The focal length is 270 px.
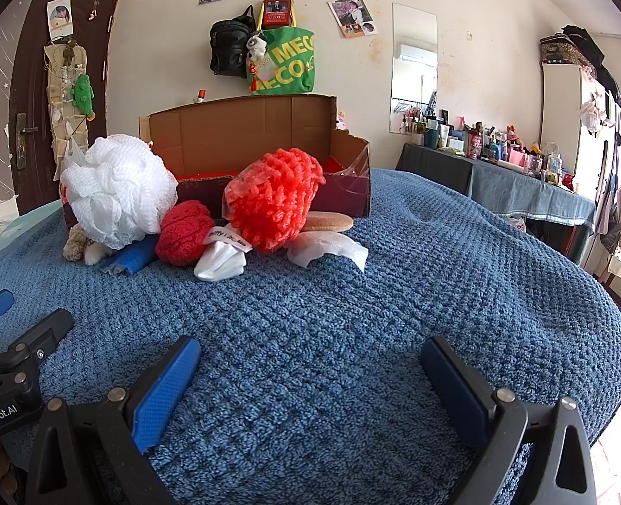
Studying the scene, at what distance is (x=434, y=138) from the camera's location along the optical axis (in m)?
1.231

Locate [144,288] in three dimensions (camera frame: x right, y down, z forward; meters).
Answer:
(-0.103, 0.021, 0.140)

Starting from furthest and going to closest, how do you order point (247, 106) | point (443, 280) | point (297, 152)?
point (247, 106), point (297, 152), point (443, 280)

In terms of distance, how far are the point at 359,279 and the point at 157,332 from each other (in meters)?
0.115

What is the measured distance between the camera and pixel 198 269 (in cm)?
14.7

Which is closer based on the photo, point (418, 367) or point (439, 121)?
point (418, 367)

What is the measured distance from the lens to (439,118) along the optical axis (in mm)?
1289

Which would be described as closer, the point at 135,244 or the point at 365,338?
the point at 365,338

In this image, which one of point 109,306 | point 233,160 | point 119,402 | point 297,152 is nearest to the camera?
point 119,402

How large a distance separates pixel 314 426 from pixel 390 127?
1.557 metres

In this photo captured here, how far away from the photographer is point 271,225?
6.10 inches

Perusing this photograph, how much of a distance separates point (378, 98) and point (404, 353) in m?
1.509

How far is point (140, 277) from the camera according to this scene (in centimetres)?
15.0

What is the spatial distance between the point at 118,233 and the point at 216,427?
150 millimetres

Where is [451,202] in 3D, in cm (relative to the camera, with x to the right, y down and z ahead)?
(18.9, -6.8, 31.7)

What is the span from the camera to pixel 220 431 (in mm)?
68

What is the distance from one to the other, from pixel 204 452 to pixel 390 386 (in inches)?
2.74

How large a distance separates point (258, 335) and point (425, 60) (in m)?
1.713

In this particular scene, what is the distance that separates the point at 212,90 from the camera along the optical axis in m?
1.177

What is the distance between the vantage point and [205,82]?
3.771 ft

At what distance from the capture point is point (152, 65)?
1.043m

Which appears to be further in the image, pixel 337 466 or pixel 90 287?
pixel 90 287

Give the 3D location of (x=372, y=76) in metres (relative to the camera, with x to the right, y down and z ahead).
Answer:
(0.341, -0.976, 1.203)
